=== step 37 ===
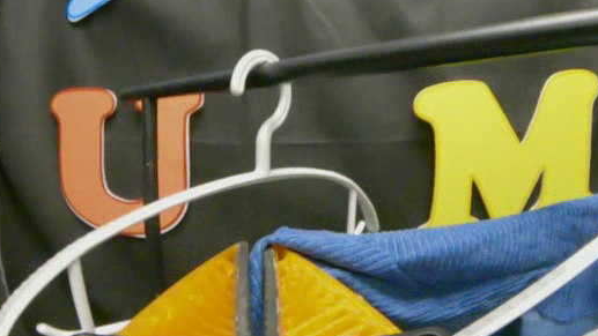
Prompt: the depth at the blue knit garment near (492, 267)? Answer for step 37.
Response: about 14.4 cm

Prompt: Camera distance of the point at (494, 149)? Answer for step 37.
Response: about 48.6 cm

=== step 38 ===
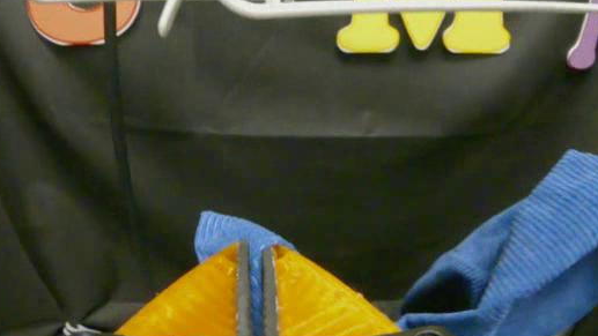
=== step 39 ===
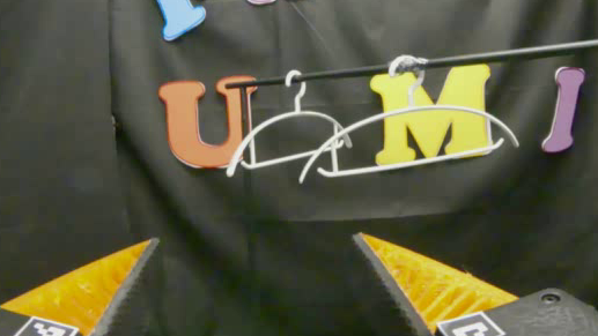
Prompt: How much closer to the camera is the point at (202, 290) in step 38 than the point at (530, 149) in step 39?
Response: 79.1 cm

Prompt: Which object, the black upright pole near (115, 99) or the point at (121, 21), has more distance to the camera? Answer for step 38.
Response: the point at (121, 21)

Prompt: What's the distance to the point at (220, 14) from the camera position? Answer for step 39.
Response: about 97.0 cm

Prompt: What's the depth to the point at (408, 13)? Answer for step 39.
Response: about 90.0 cm

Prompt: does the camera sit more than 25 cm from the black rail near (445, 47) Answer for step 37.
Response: no

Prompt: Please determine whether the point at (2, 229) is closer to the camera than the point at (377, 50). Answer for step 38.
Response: no

